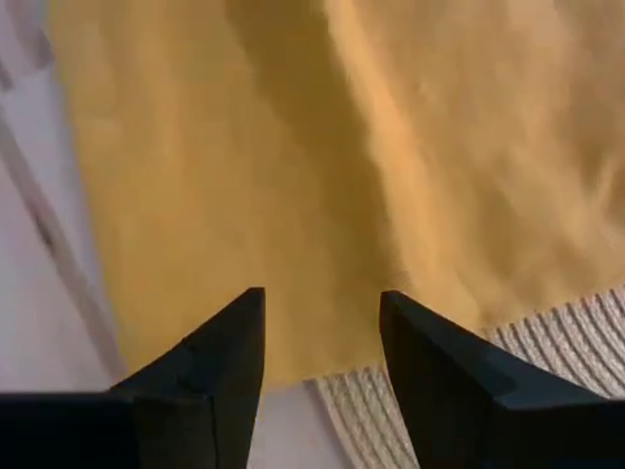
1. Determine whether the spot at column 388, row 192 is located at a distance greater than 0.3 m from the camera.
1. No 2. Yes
1.
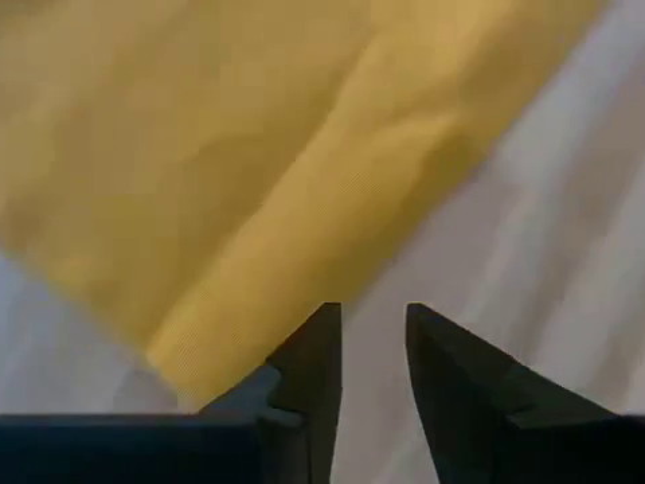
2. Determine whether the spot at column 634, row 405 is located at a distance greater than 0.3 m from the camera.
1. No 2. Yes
1.
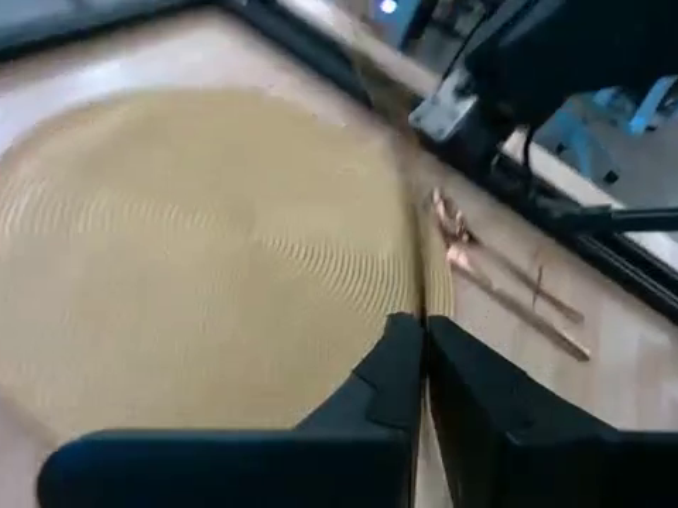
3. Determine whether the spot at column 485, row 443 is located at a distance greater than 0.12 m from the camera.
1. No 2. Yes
1.
